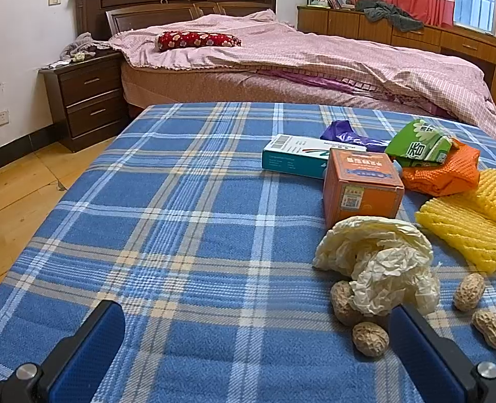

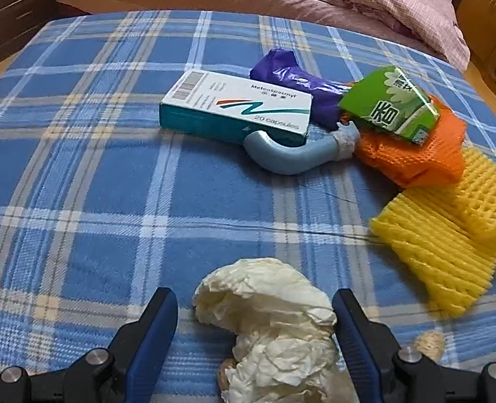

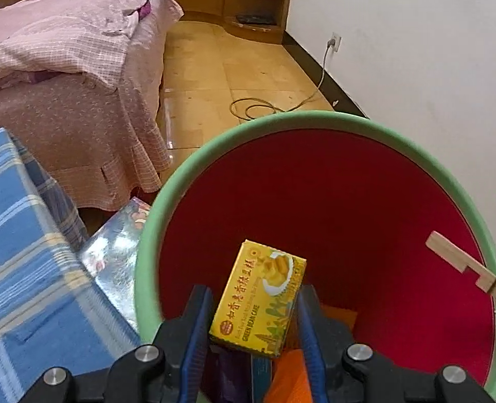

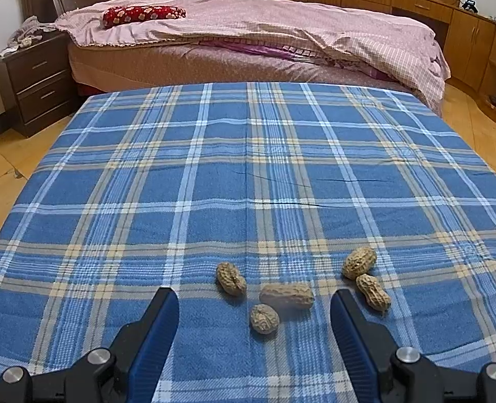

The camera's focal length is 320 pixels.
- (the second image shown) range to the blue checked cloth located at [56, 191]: 15.4 cm.
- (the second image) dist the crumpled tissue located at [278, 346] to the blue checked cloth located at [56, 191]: 14.1 cm.
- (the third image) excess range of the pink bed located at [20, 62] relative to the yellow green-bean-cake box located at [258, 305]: 39.3 cm.
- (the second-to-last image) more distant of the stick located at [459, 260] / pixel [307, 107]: Pixel [307, 107].
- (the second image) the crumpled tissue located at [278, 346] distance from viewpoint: 9.6 cm.
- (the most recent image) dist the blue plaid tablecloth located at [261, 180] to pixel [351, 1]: 323.8 cm.
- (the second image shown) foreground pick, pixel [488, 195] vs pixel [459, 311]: Pixel [459, 311].
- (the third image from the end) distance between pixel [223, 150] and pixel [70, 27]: 26.7 cm.
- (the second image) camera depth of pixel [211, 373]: 11.4 cm.
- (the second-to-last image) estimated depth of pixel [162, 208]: 16.2 cm.
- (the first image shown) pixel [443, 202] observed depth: 21.6 cm.
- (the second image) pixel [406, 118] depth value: 17.2 cm.
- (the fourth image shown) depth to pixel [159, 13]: 134.8 cm.
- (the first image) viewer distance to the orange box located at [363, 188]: 18.2 cm.
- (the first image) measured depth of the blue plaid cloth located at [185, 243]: 20.2 cm.
